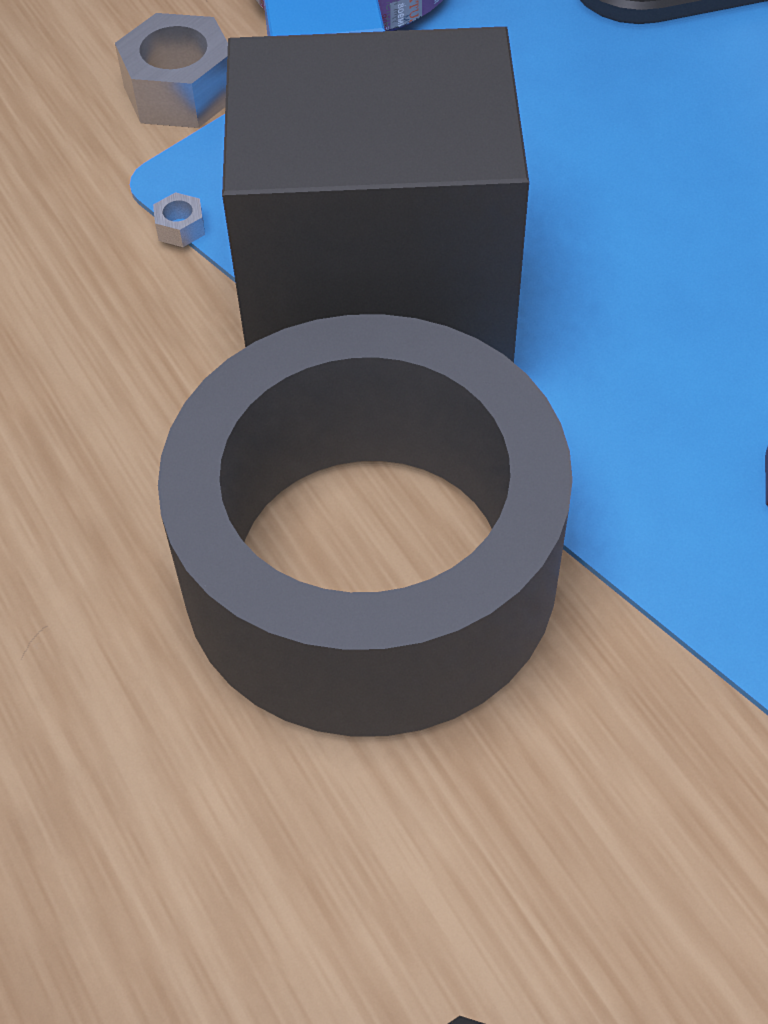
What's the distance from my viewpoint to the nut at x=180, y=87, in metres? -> 0.504m.
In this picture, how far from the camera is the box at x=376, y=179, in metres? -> 0.372m.
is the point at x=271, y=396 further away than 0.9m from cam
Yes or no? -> No.
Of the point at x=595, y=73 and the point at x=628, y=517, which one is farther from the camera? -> The point at x=595, y=73.
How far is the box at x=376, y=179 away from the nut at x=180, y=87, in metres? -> 0.163m.
